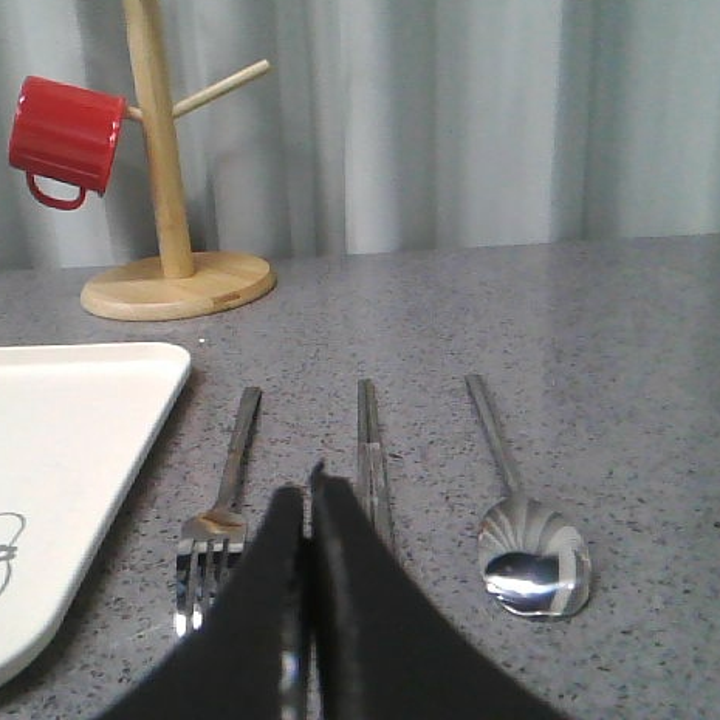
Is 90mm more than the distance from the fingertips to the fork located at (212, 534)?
No

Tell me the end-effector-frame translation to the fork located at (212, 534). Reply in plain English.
It's 34mm to the left, 89mm down and 125mm forward in the gripper's frame.

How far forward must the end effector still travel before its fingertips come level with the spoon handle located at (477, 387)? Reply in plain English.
Estimated 262mm.

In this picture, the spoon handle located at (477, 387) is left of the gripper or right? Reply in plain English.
I'm going with right.

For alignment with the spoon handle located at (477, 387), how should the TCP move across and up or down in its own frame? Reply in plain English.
Go 88mm to the right and 95mm down.

